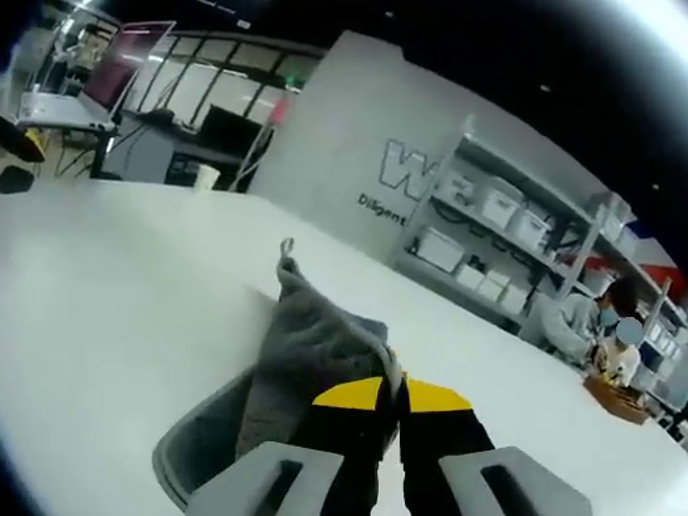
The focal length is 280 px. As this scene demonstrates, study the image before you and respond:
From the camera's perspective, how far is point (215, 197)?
824 millimetres

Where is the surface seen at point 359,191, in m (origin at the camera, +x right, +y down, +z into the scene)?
(0.150, -0.663, 2.727)

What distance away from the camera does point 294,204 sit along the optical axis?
276.9 cm

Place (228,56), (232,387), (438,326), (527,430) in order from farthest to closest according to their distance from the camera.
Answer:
(228,56) > (438,326) > (527,430) > (232,387)

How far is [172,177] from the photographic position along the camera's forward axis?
1.857 meters

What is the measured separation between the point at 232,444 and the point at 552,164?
3.313 m

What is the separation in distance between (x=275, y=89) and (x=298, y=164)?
1.474 m

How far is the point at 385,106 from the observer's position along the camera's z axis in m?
2.514

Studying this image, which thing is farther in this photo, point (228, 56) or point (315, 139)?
point (228, 56)

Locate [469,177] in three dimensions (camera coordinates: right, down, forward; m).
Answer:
(1.219, -0.801, 2.442)

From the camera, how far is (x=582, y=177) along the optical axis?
7.113 ft

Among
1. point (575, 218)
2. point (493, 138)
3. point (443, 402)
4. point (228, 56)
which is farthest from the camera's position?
point (228, 56)

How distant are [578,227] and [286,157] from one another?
10.159 ft

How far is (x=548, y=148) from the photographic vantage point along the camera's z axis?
87.61 inches

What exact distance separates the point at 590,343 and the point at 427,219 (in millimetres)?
1982

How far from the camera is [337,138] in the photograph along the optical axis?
258.2 cm

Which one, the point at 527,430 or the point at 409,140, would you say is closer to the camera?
the point at 527,430

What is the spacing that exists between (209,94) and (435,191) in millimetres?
3781

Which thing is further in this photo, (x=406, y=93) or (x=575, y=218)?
(x=406, y=93)

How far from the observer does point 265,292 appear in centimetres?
44.8

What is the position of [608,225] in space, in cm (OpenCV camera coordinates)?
(246.2, -30.1, 170.2)

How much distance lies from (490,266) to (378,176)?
149.2cm

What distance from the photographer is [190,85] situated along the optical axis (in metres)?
3.483
